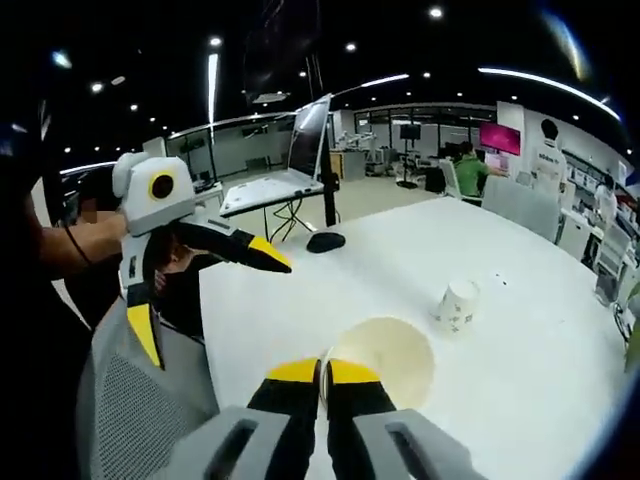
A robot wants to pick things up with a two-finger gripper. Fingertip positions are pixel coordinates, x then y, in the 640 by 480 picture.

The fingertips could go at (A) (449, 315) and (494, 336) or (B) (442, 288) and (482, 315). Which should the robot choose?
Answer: B

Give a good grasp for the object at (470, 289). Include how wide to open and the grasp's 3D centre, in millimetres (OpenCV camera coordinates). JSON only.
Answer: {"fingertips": [[437, 295], [480, 314]], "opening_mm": 81, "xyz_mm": [212, 73, 268]}

